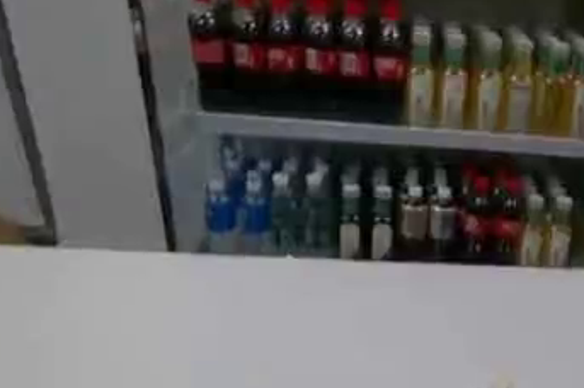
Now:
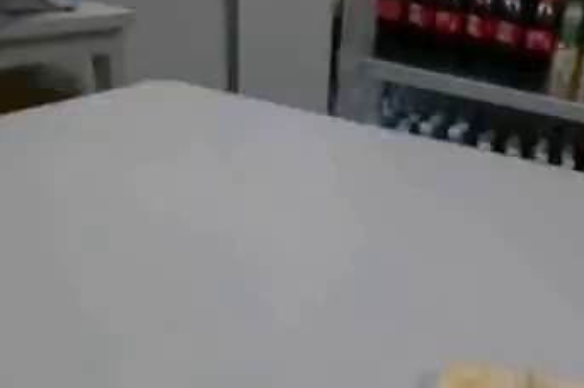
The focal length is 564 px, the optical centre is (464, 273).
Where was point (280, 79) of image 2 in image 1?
[92, 134]
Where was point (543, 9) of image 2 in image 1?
[389, 33]
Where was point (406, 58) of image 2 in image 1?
[241, 105]
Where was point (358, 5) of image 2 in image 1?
[169, 47]
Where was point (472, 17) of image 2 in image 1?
[310, 51]
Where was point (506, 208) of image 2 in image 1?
[416, 362]
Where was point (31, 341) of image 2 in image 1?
out of view
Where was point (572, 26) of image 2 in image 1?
[423, 47]
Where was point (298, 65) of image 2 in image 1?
[112, 115]
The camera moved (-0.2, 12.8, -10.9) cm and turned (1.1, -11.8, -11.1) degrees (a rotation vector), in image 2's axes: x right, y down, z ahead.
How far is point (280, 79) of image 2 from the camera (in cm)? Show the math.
Match in image 1: (92, 134)
Lens distortion: small
Corrected for the turn = (92, 134) rotated by (-1.1, 11.8, 11.1) degrees = (269, 107)
Disparity in y = 107 - 79 = 28 px
Pixels from centre = 107 - 273 = -166 px
Depth = (focal length * move down - pixels from centre * move ahead) / disparity = (564 * 12.8 - (-166) * (-10.9)) / 28 = (7219.2 - 1809.4) / 28 = 5409.8 / 28 = 193.2 cm
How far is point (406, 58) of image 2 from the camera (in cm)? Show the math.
Match in image 1: (241, 105)
Lens distortion: small
Corrected for the turn = (241, 105) rotated by (-1.1, 11.8, 11.1) degrees = (400, 98)
Disparity in y = 98 - 58 = 40 px
Pixels from centre = 98 - 273 = -175 px
Depth = (focal length * move down - pixels from centre * move ahead) / disparity = (564 * 12.8 - (-175) * (-10.9)) / 40 = (7219.2 - 1907.5) / 40 = 5311.7 / 40 = 132.8 cm
